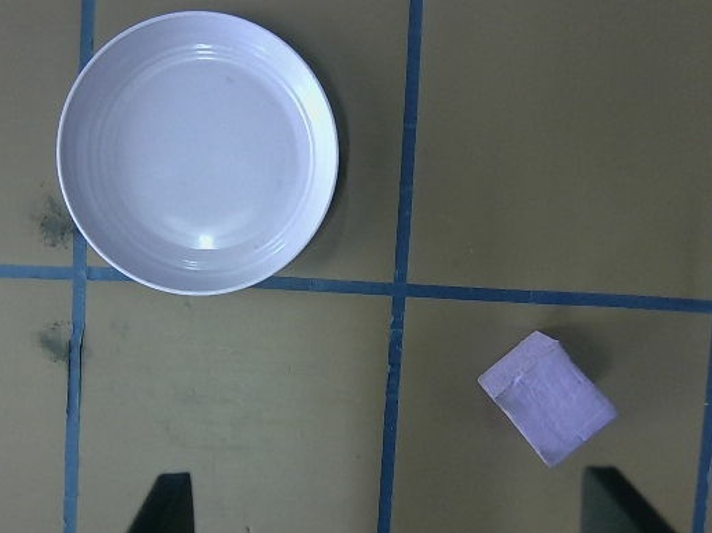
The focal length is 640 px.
The spot at 247,168 appears at a camera distance of 47 cm.
The spot at 360,345 appears at a camera distance of 48 cm.
The spot at 25,514 sits 48 cm from the camera.
The depth of the spot at 262,95 is 46 cm.
